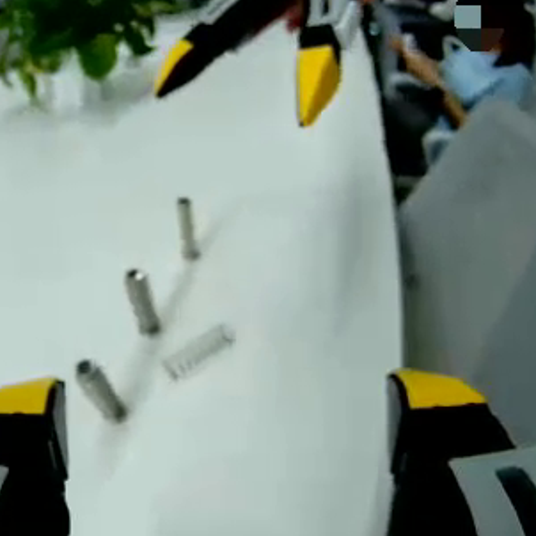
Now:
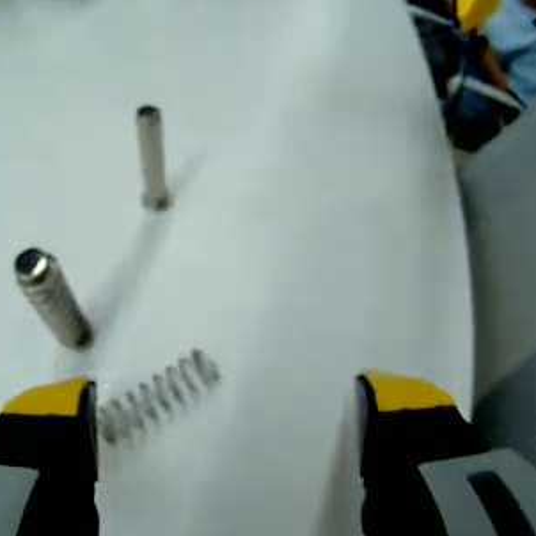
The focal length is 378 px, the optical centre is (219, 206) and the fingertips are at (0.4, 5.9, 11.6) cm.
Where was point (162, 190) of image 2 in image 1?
[195, 247]
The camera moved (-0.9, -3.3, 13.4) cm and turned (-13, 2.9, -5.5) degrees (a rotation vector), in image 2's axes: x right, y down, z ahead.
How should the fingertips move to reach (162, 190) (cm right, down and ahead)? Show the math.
Match in image 1: (195, 247)
Lens distortion: small
Without the rotation = (195, 247) rotated by (13, -2.9, 5.5) degrees = (176, 158)
Disparity in y = 158 - 190 = -32 px
Pixels from centre = 158 - 206 = -48 px
Depth = (focal length * move down - pixels from centre * move ahead) / disparity = (378 * (-3.3) - (-48) * 13.4) / (-32) = (-1247.4 - (-643.2)) / (-32) = -604.2 / (-32) = 18.9 cm
Right of the camera = (x - centre x) * depth / focal length = (162 - 219) * 18.9 / 378 = -2.9 cm
Down from the camera = (y - centre y) * depth / focal length = (190 - 206) * 18.9 / 378 = -0.8 cm
From the fingertips = (right, down, depth) - fingertips = (-2.9, -0.8, 18.9) - (0.4, 5.9, 11.6) = (-3.3, -6.7, 7.3) cm
Is that point where the fingertips would close? no
